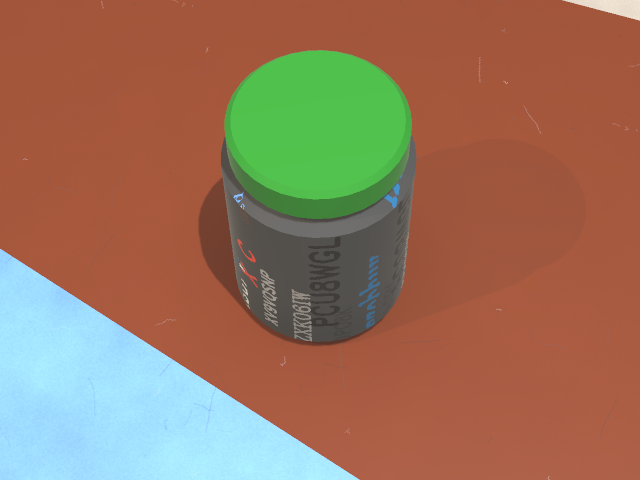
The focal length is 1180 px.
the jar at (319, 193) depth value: 360 mm.
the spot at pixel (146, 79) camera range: 510 mm.
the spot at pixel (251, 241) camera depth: 394 mm.
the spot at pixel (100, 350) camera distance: 441 mm.
